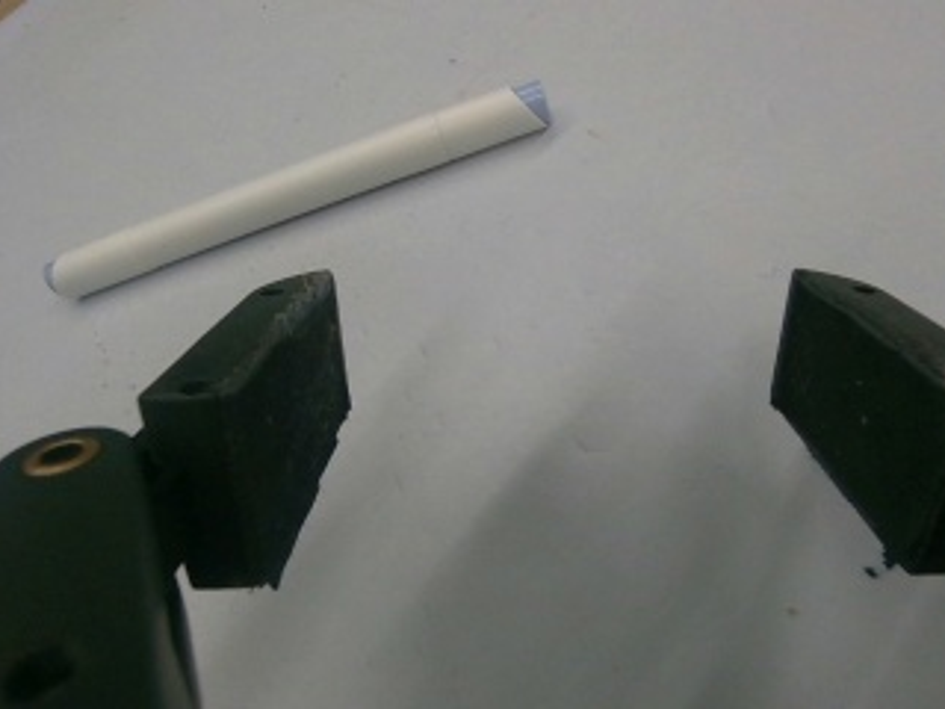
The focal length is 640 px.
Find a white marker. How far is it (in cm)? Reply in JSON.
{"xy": [500, 116], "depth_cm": 16.1}
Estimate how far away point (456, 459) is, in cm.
12.7
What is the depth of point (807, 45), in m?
0.157
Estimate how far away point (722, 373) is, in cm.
12.1
